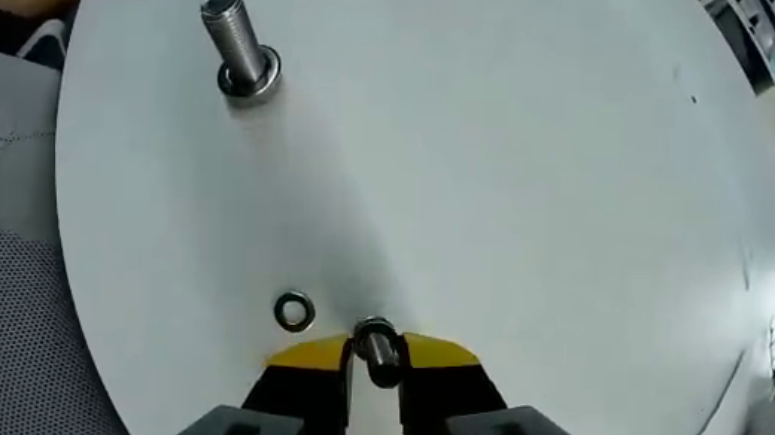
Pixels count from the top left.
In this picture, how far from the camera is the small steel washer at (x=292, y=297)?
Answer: 14.3 cm.
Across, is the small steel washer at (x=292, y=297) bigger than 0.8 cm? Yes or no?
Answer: Yes.
